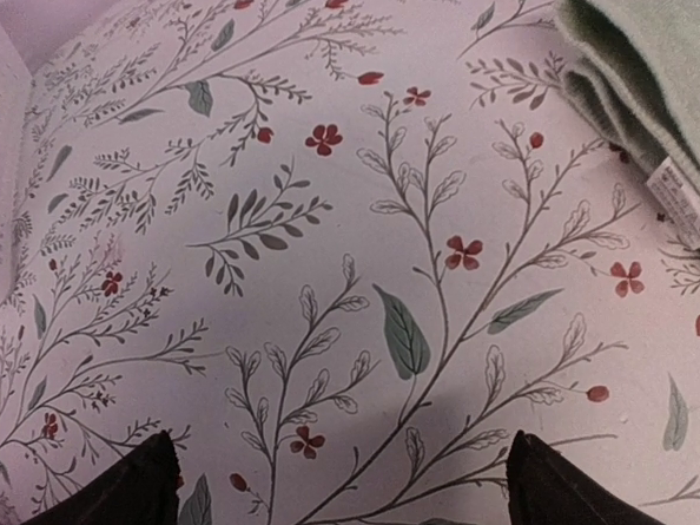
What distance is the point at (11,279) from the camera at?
about 20.3 cm
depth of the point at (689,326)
about 10.8 cm
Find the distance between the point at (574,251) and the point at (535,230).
about 1.6 cm
